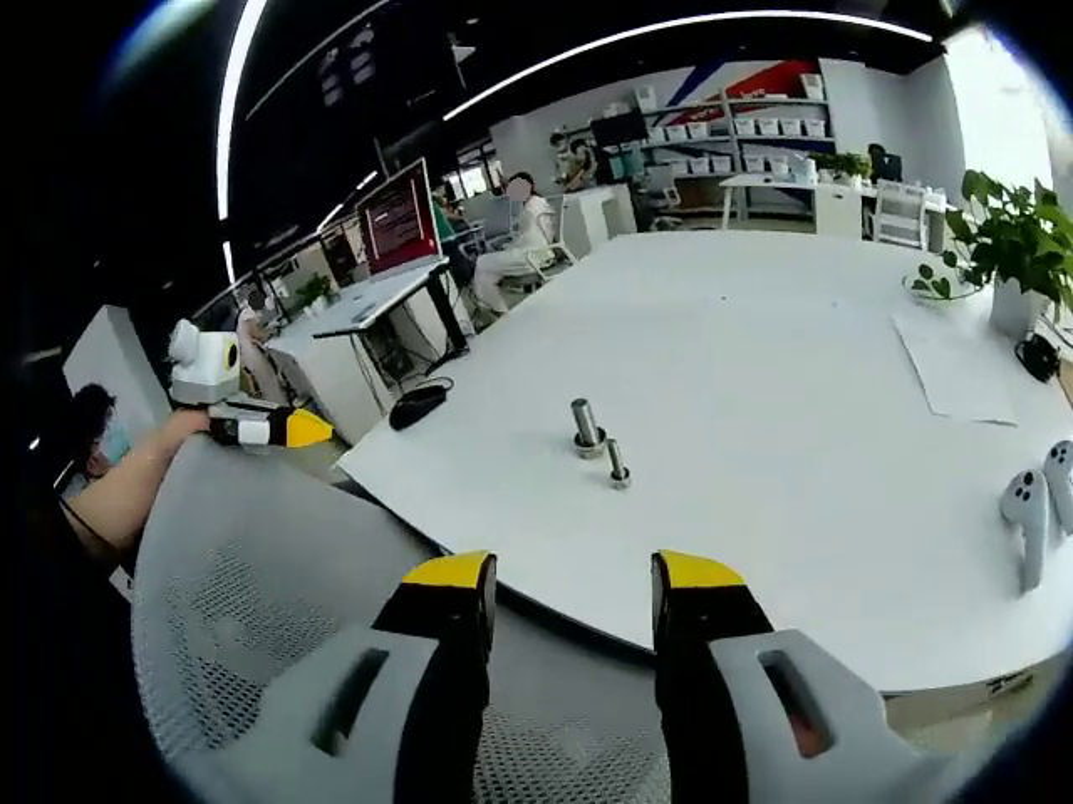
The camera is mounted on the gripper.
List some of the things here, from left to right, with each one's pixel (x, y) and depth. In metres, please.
- black computer mouse: [416, 404]; 0.559 m
- silver metal bolt: [619, 474]; 0.337 m
- white storage bin: [699, 129]; 3.818 m
- white storage bin: [780, 168]; 2.186 m

